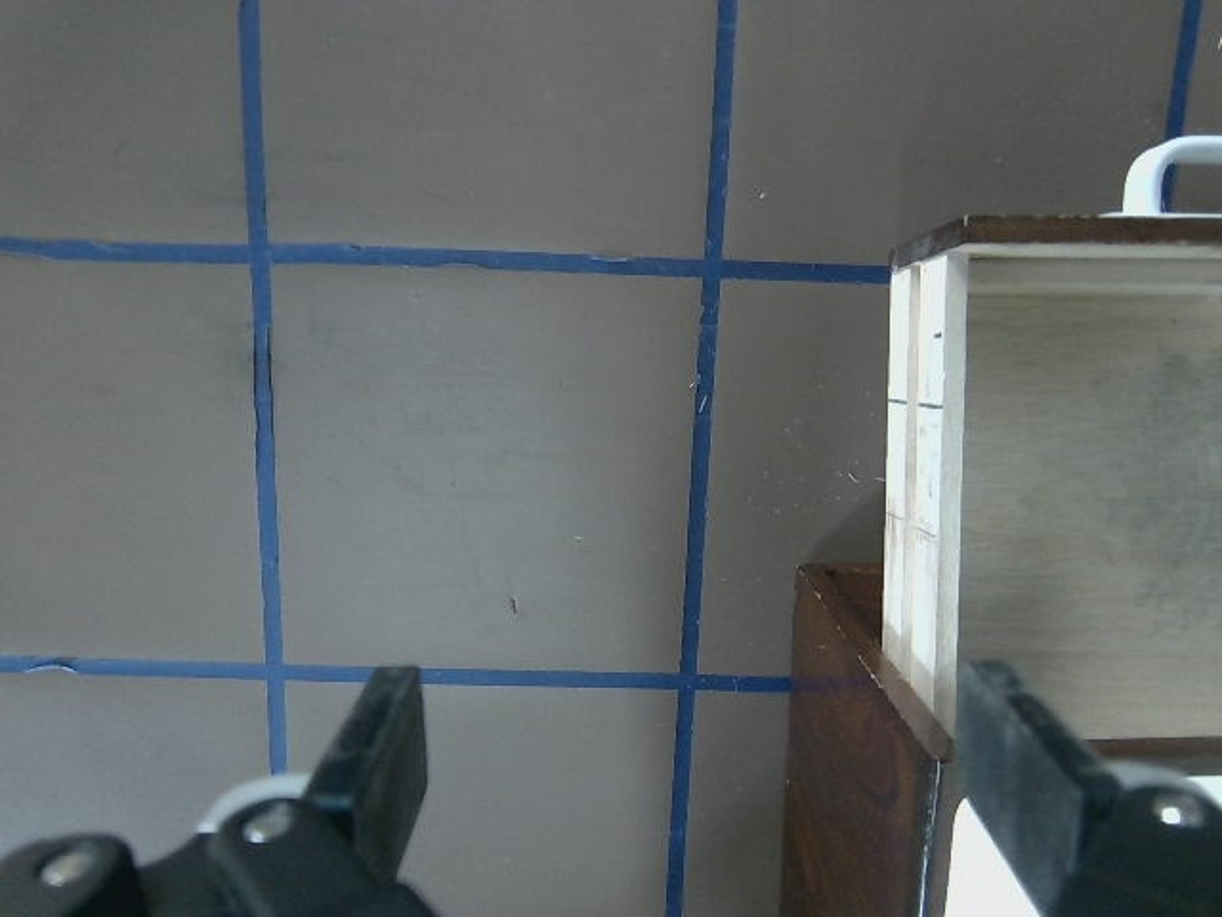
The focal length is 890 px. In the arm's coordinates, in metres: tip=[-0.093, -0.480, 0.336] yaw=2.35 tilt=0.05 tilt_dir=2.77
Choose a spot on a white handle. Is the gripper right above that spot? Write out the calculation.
White handle: at (1194, 151)
Spot straight below the gripper: (635, 412)
Error right in the picture ≈ 0.206 m
Error up in the picture ≈ 0.115 m
Picture right, in the arm's axes = (cos(yaw), sin(yaw)) = (cos(2.35), sin(2.35)) = (-0.703, 0.711)
Picture up, in the arm's axes = (-sin(yaw), cos(yaw)) = (-0.711, -0.703)
Move = error right × picture right + error up × picture up = 0.206 × (-0.703, 0.711) + 0.115 × (-0.711, -0.703) = (-0.227, 0.066) m
New position = tip + move = (-0.093, -0.480) + (-0.227, 0.066) = (-0.320, -0.414) m
Length of the move = √((-0.227)² + 0.066²) = 0.236 m
Lined up (within 0.02 m)? 0.236 ≥ 0.02, so no
